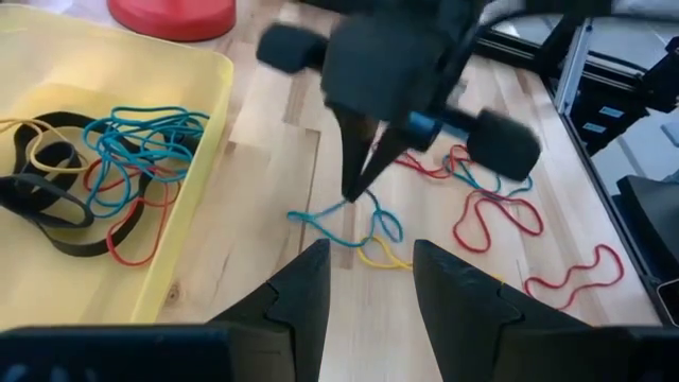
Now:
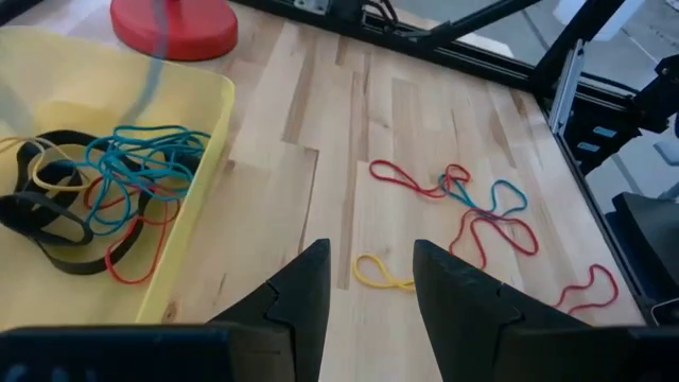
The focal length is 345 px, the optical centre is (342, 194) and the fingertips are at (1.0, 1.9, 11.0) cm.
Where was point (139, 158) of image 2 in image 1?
[138, 140]
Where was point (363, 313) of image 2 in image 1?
[367, 293]
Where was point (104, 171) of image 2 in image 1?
[103, 153]
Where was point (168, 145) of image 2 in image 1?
[167, 127]
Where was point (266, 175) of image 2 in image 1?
[267, 156]
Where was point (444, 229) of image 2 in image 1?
[447, 210]
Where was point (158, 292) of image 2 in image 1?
[160, 272]
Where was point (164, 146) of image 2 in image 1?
[164, 128]
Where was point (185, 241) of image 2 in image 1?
[186, 223]
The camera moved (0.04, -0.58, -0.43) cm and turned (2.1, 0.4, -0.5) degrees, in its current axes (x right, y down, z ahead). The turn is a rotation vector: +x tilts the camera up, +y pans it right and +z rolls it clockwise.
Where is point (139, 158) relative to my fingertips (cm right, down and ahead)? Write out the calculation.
In image 1: (138, 140)
Lens distortion: small
Corrected for the turn = (138, 140) rotated by (-2.1, -0.4, 0.5) degrees = (136, 151)
Shift in y = 151 - 158 = -7 px, too small to triangulate
Estimated depth ≈ 29.4 cm
Right of the camera ≈ -17.5 cm
Down from the camera ≈ -3.1 cm
From the fingertips = (right, down, depth) - fingertips = (-17.5, -3.1, 29.4) - (1.0, 1.9, 11.0) = (-18.5, -5.0, 18.4) cm
Is that point where the fingertips would close? no
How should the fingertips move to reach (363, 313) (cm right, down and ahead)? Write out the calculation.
In image 1: (367, 293)
Lens distortion: small
Corrected for the turn = (367, 293) rotated by (-2.1, -0.4, 0.5) degrees = (364, 307)
Shift in y = 307 - 313 = -6 px, too small to triangulate
Estimated depth ≈ 27.7 cm
Right of the camera = (x - centre x) · depth / focal length = (363 - 342) · 27.7 / 345 = 1.7 cm
Down from the camera = (y - centre y) · depth / focal length = (313 - 194) · 27.7 / 345 = 9.6 cm
From the fingertips = (right, down, depth) - fingertips = (1.7, 9.6, 27.7) - (1.0, 1.9, 11.0) = (0.7, 7.7, 16.7) cm
Is that point where the fingertips would close? no
